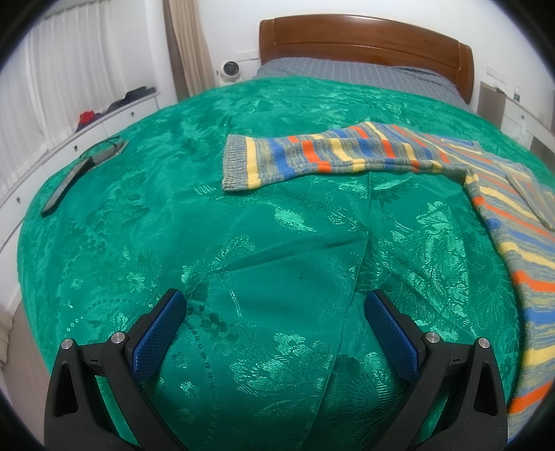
Q1. Pick the farther one: the green bedspread seen at (263, 250) or point (218, 179).
A1. point (218, 179)

Q2. Estimate how far the green bedspread seen at (263, 250) lies from point (430, 272) in the physical scene. Answer in centimetres. Just the number.
A2. 9.3

Q3. Is point (242, 56) further away from the camera than point (214, 369)? Answer yes or no.
A3. Yes.

